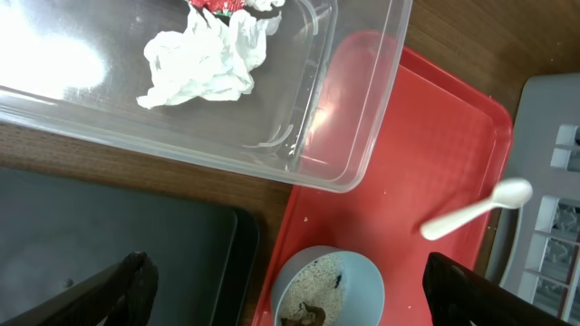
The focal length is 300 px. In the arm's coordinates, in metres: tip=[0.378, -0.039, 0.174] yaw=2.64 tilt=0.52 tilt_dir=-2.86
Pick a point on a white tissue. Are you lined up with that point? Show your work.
White tissue: at (202, 59)
Where the gripper would land: (213, 182)
Error right in the picture ~ -0.013 m
Error up in the picture ~ 0.098 m
Picture right, in the arm's axes = (cos(yaw), sin(yaw)) = (cos(2.64), sin(2.64)) = (-0.877, 0.481)
Picture up, in the arm's axes = (-sin(yaw), cos(yaw)) = (-0.481, -0.877)
Move = error right * picture right + error up * picture up = -0.013 * (-0.877, 0.481) + 0.098 * (-0.481, -0.877) = (-0.036, -0.092) m
Goal = tip + move = (0.378, -0.039) + (-0.036, -0.092) = (0.342, -0.131) m
Distance to move = sqrt((-0.036)**2 + (-0.092)**2) = 0.099 m
Lined up (within 0.02 m)? 0.099 >= 0.02, so no
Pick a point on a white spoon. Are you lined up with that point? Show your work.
White spoon: at (510, 196)
Where the gripper would land: (213, 182)
Error right in the picture ~ 0.393 m
Error up in the picture ~ -0.036 m
Picture right, in the arm's axes = (cos(yaw), sin(yaw)) = (cos(2.64), sin(2.64)) = (-0.877, 0.481)
Picture up, in the arm's axes = (-sin(yaw), cos(yaw)) = (-0.481, -0.877)
Move = error right * picture right + error up * picture up = 0.393 * (-0.877, 0.481) + (-0.036) * (-0.481, -0.877) = (-0.327, 0.221) m
Goal = tip + move = (0.378, -0.039) + (-0.327, 0.221) = (0.051, 0.182) m
Distance to move = sqrt((-0.327)**2 + 0.221**2) = 0.395 m
Lined up (within 0.02 m)? 0.395 >= 0.02, so no
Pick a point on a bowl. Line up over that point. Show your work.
Bowl: at (363, 297)
Where the gripper would land: (213, 182)
Error right in the picture ~ 0.154 m
Error up in the picture ~ -0.130 m
Picture right, in the arm's axes = (cos(yaw), sin(yaw)) = (cos(2.64), sin(2.64)) = (-0.877, 0.481)
Picture up, in the arm's axes = (-sin(yaw), cos(yaw)) = (-0.481, -0.877)
Move = error right * picture right + error up * picture up = 0.154 * (-0.877, 0.481) + (-0.130) * (-0.481, -0.877) = (-0.073, 0.188) m
Goal = tip + move = (0.378, -0.039) + (-0.073, 0.188) = (0.305, 0.149) m
Distance to move = sqrt((-0.073)**2 + 0.188**2) = 0.202 m
Already lined up (within 0.02 m)? 0.202 >= 0.02, so no
